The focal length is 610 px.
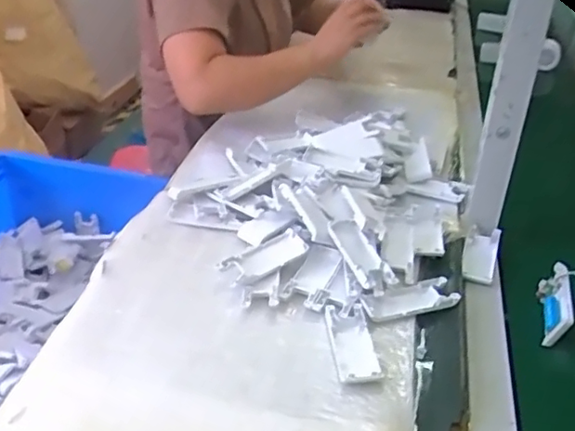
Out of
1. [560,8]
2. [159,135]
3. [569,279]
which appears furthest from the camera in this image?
[560,8]

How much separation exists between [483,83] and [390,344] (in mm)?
1337

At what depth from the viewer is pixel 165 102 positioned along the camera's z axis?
118.9 centimetres

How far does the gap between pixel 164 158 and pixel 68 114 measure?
112.4 centimetres

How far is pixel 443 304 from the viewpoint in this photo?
66.7 centimetres

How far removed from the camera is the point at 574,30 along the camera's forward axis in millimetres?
1678

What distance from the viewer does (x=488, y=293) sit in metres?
0.717

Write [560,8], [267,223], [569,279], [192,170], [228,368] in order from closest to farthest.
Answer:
[228,368] < [569,279] < [267,223] < [192,170] < [560,8]

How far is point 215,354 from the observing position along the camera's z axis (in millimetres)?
595

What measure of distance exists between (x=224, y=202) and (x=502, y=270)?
0.358 m

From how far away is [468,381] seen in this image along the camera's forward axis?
1.927 ft

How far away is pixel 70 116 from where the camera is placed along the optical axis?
2193mm

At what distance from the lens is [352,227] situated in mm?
736

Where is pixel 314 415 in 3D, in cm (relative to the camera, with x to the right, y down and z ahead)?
(2.4, 17.6, 53.7)

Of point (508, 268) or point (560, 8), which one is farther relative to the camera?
point (560, 8)

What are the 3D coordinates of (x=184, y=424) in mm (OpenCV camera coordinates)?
(-88, 179, 522)

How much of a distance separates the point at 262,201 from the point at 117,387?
0.310 meters

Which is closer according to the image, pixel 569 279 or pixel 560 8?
pixel 569 279

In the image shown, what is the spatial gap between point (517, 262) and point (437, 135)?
382 millimetres

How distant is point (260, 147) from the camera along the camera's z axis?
35.49 inches

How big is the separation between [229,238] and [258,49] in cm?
46.7

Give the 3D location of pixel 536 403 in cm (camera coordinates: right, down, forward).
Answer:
(29.6, 22.4, 72.0)

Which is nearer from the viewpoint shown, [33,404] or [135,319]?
[33,404]
